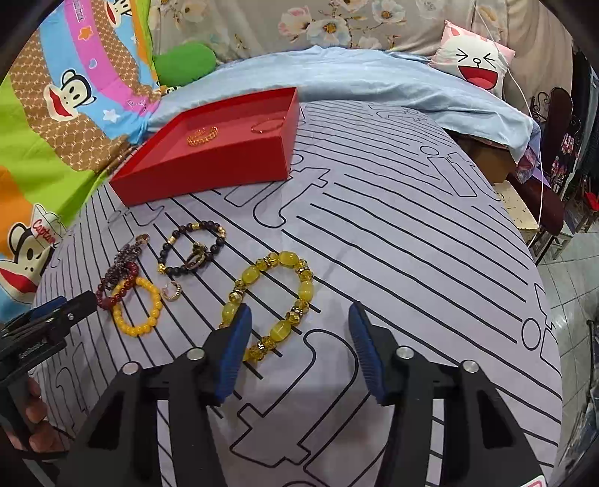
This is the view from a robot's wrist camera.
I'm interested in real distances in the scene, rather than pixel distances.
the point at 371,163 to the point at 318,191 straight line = 7.6 centimetres
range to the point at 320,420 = 10.3 centimetres
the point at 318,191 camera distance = 21.3 centimetres
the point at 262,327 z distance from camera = 14.2 centimetres
